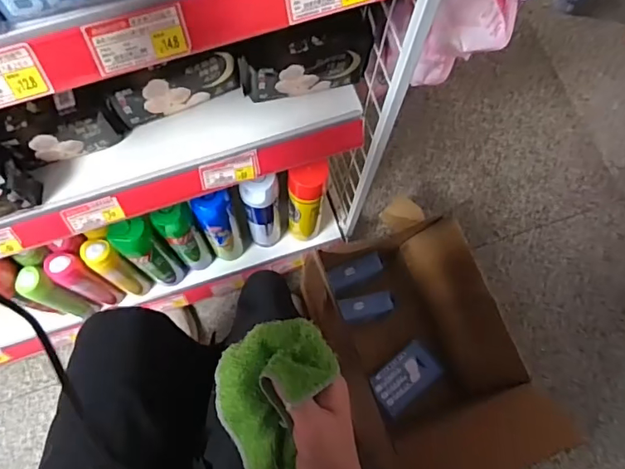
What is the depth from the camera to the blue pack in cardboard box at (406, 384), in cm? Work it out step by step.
Edge pixels: (378, 404), (432, 354)
True size across the view: about 15.0 cm
Size in the image = sqrt((432 - 378)^2 + (404 - 354)^2) = 74 px
Focal length: about 490 px
Depth = focal length * true size / size in the image = 490 * 15.0 / 74 = 99.3 cm
